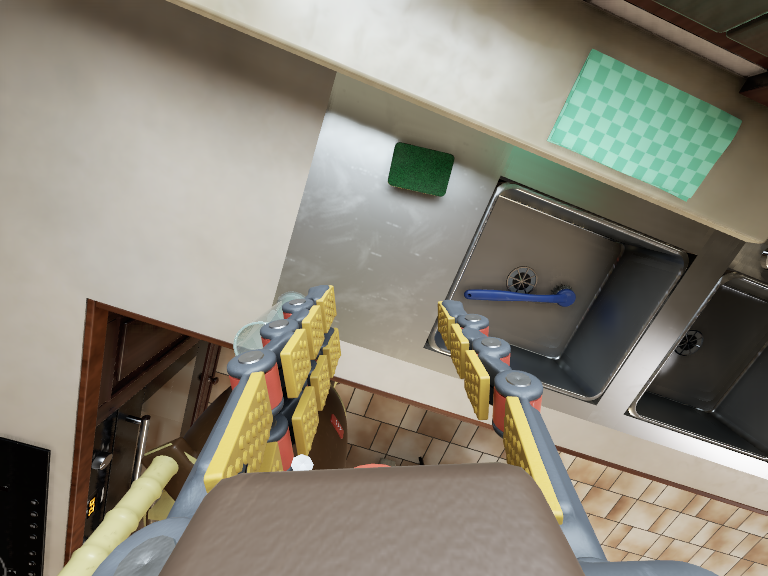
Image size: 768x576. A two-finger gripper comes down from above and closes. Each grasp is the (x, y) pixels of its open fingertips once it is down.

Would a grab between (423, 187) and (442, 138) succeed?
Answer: No

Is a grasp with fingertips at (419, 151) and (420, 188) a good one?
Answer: No

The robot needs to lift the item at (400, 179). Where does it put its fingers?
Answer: [[413, 197], [425, 142]]

